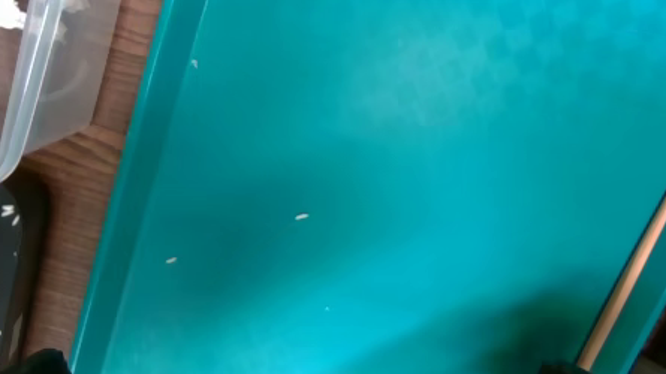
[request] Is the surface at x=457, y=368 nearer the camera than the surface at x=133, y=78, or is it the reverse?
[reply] surface at x=133, y=78
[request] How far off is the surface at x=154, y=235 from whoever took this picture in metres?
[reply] 0.256
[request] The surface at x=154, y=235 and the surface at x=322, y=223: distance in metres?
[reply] 0.091
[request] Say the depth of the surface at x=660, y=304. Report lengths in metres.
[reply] 0.277
